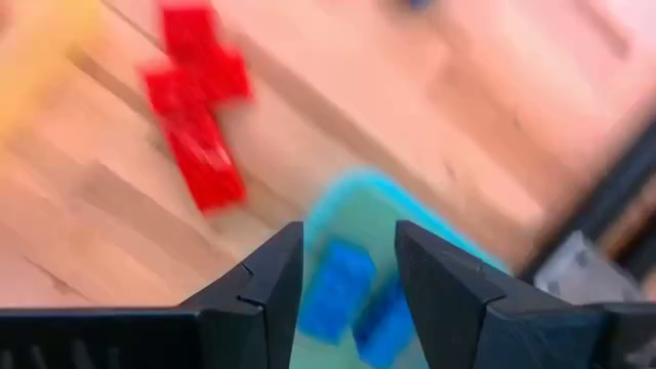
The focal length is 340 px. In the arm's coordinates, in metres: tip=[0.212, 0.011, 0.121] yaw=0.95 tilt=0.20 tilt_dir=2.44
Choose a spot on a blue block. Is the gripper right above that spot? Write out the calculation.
Blue block: pixel (340, 285)
Spot straight below the gripper: (338, 178)
Gap right in the picture: about 0.002 m
Gap up in the picture: about -0.073 m
Picture right, in the arm's axes = (cos(yaw), sin(yaw)) = (cos(0.95), sin(0.95)) = (0.582, 0.813)
Picture up, in the arm's axes = (-sin(yaw), cos(yaw)) = (-0.813, 0.582)
Move = gap right * picture right + gap up * picture up = 0.002 * (0.582, 0.813) + (-0.073) * (-0.813, 0.582) = (0.061, -0.041) m
New position = tip + move = (0.212, 0.011) + (0.061, -0.041) = (0.273, -0.030) m
Distance to move = sqrt(0.061^2 + (-0.041)^2) = 0.073 m
Lined up (within 0.02 m)? 0.073 >= 0.02, so no
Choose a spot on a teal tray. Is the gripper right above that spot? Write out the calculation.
Teal tray: pixel (363, 204)
Spot straight below the gripper: (338, 178)
Gap right in the picture: about 0.018 m
Gap up in the picture: about -0.019 m
Picture right, in the arm's axes = (cos(yaw), sin(yaw)) = (cos(0.95), sin(0.95)) = (0.582, 0.813)
Picture up, in the arm's axes = (-sin(yaw), cos(yaw)) = (-0.813, 0.582)
Move = gap right * picture right + gap up * picture up = 0.018 * (0.582, 0.813) + (-0.019) * (-0.813, 0.582) = (0.026, 0.004) m
New position = tip + move = (0.212, 0.011) + (0.026, 0.004) = (0.238, 0.015) m
Distance to move = sqrt(0.026^2 + 0.004^2) = 0.026 m
Lined up (within 0.02 m)? 0.026 >= 0.02, so no
